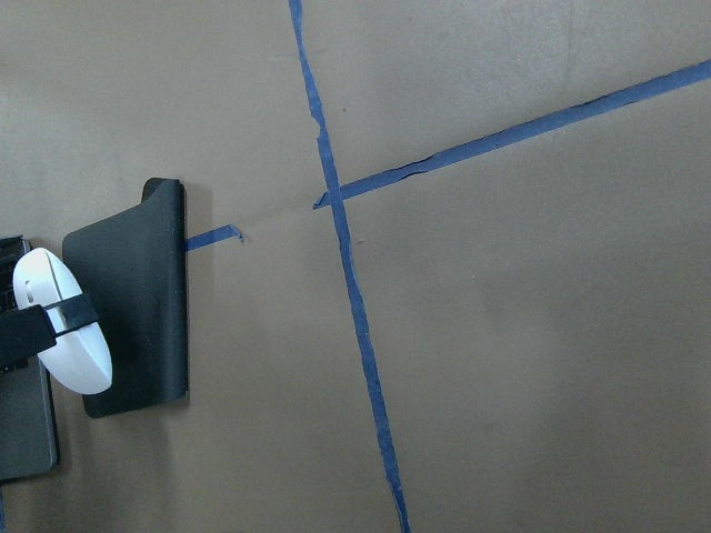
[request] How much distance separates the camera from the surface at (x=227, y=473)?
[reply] approximately 39 centimetres
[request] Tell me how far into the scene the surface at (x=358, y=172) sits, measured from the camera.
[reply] approximately 36 centimetres
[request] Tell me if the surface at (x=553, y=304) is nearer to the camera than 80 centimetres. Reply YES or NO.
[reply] YES
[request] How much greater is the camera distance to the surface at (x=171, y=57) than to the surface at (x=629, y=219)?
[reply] approximately 14 centimetres
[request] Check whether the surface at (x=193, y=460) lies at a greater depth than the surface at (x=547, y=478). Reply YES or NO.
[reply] YES
